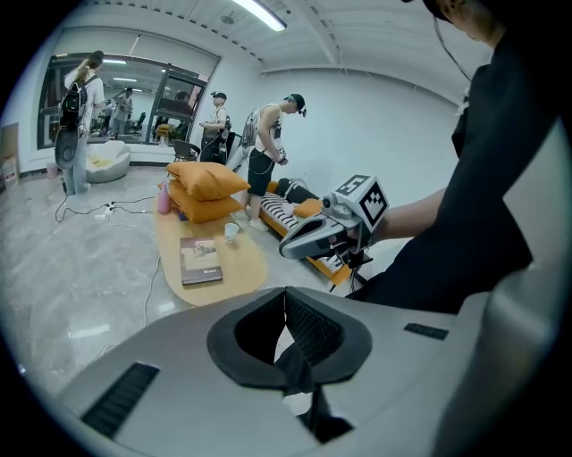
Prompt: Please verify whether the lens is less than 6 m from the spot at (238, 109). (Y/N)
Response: Y.

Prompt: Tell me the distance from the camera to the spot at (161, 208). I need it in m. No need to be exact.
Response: Around 0.6 m.

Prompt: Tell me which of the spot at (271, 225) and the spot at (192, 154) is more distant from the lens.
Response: The spot at (192, 154).

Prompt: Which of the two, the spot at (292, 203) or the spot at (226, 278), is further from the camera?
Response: The spot at (292, 203).

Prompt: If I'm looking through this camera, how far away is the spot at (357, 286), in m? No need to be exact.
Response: Around 1.6 m.

